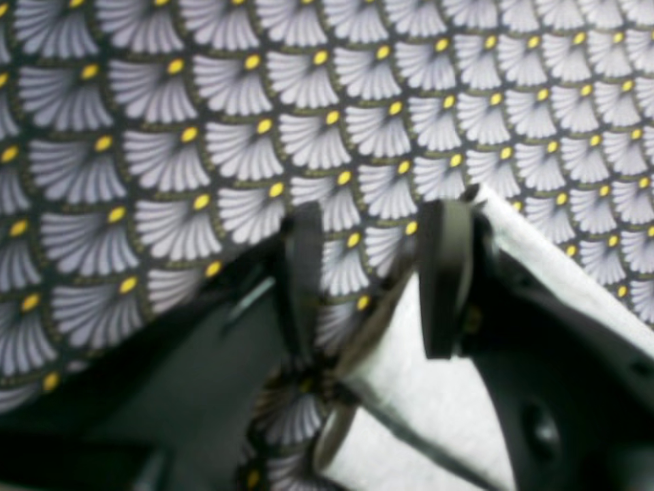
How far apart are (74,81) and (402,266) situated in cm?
14.7

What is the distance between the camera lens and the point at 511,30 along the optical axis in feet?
0.586

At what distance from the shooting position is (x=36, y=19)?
0.152m

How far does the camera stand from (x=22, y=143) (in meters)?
0.148

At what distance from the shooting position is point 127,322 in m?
0.147

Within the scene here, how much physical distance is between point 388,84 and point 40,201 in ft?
0.474

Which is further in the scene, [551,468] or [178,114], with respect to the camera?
[178,114]

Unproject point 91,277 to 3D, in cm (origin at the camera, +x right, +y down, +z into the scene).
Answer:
(-8.5, 1.2, 14.7)

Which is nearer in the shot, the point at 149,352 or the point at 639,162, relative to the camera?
the point at 149,352

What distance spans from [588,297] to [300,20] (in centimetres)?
19.1

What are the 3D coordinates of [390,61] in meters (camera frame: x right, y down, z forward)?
(0.029, -0.085, 0.169)

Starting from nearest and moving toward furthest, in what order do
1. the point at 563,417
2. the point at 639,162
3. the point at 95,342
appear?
1. the point at 563,417
2. the point at 95,342
3. the point at 639,162

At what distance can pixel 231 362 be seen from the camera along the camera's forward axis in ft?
0.248

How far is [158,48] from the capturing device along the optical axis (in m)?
0.157

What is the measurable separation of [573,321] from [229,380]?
0.066m

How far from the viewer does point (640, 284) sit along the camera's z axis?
0.590 ft

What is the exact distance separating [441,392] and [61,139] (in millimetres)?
183

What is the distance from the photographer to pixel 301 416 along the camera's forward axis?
0.153 m

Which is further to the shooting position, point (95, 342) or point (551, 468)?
point (95, 342)

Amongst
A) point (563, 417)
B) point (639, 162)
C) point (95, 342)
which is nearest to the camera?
point (563, 417)

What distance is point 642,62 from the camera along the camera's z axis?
7.47 inches

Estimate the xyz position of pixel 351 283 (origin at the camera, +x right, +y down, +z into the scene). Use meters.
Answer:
(0.011, 0.016, 0.160)
